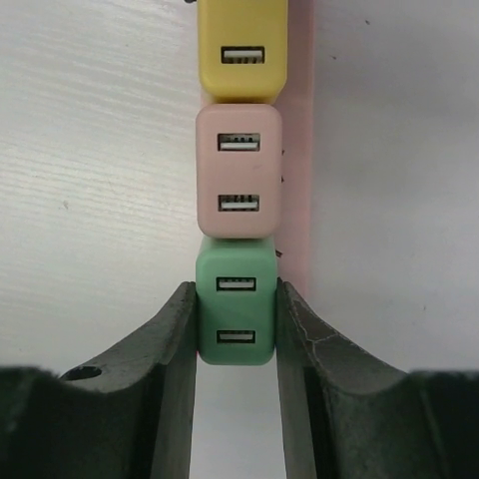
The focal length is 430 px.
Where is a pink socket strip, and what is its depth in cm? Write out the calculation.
Pixel: (239, 127)
Opposite edges: (239, 104), (239, 238)
Span in the image = 238 − 104 = 134 px
Real span ≈ 3.9 cm
Distance = focal length × real span / span in the image = 430 × 3.9 / 134 = 12.5 cm
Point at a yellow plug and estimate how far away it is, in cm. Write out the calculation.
Pixel: (241, 27)
Opposite edges: (199, 51), (286, 51)
Span in the image = 286 − 199 = 87 px
Real span ≈ 2.4 cm
Distance = focal length × real span / span in the image = 430 × 2.4 / 87 = 11.9 cm
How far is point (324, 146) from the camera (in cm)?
20.1
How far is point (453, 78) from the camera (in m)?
0.194
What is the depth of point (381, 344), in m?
0.221
